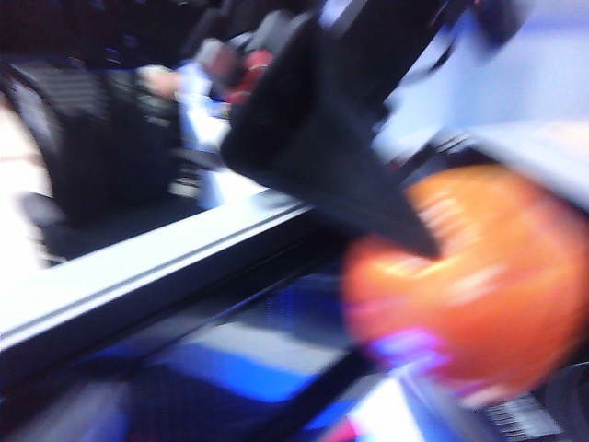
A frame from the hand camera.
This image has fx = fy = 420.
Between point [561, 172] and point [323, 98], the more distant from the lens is point [561, 172].
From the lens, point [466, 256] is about 11.6cm away.
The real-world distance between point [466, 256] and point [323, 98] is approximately 6.8cm.
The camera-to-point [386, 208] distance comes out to 12.9cm.
